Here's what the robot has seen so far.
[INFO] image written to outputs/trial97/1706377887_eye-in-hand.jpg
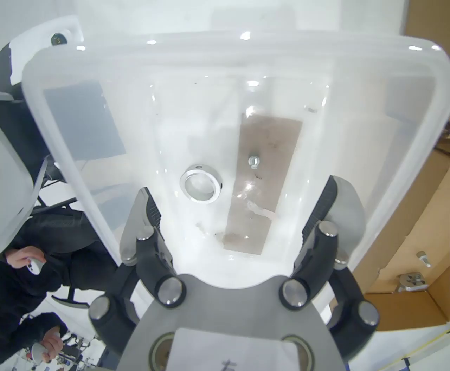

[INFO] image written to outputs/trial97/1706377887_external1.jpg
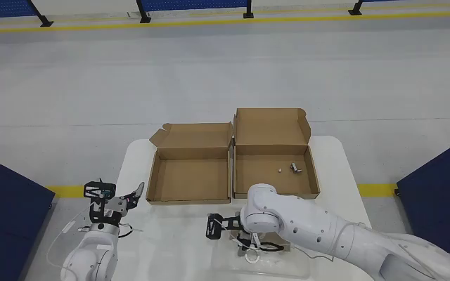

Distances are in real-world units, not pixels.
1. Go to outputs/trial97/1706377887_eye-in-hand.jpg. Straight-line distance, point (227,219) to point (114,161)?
~6.6 inches
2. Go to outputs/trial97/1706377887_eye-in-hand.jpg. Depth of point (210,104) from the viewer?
~6.4 inches
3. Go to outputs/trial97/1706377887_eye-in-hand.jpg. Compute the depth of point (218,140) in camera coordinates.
~7.2 inches
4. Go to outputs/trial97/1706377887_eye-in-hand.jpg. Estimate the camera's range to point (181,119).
~6.8 inches
